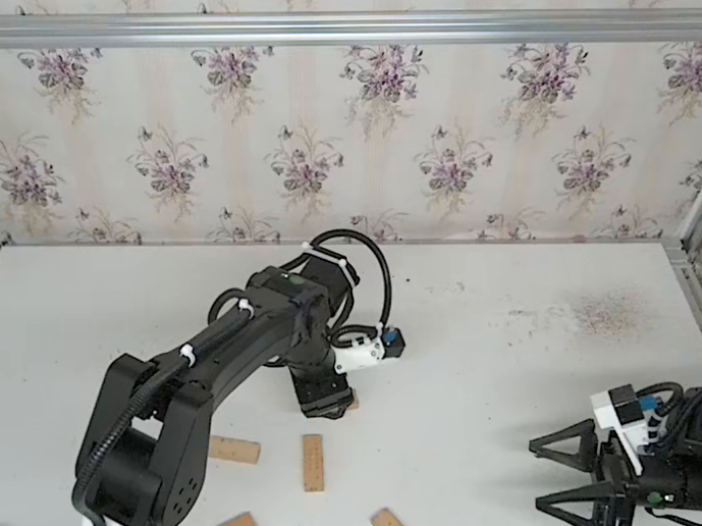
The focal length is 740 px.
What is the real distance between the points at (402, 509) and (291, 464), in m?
0.154
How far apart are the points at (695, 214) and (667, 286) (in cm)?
15.0
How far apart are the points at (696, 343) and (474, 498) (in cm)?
45.1
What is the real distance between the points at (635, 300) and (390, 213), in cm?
41.0
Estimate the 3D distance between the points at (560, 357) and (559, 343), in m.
0.026
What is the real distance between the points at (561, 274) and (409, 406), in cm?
38.5
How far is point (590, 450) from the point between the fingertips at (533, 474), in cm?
8.6
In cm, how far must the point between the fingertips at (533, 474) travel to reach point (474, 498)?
12.5
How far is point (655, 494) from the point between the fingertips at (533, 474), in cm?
12.8
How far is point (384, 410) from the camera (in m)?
1.035
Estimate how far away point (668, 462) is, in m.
0.814
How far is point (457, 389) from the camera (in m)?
1.054
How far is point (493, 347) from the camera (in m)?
1.112
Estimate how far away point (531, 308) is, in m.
1.154
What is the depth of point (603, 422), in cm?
78.3
